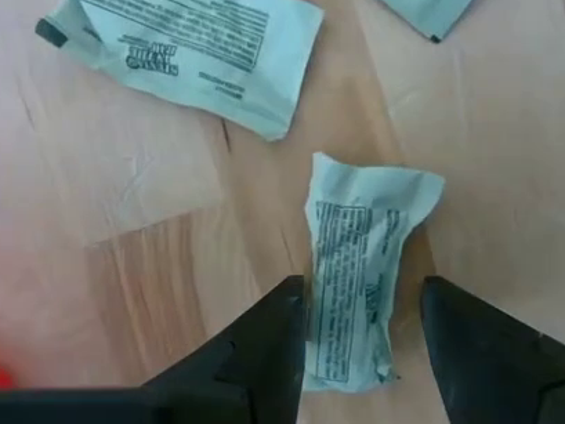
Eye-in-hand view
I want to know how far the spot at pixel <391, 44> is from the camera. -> Around 10.1 centimeters.
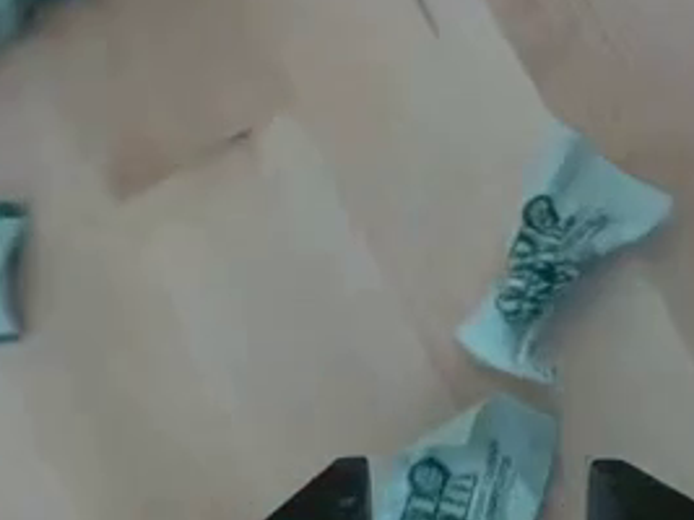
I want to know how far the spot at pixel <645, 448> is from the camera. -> Around 16.0 centimeters.
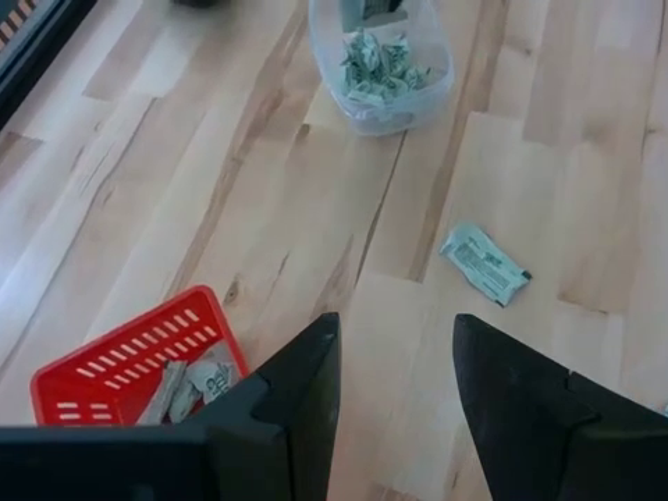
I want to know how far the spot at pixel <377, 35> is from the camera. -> Around 38.3 centimeters.
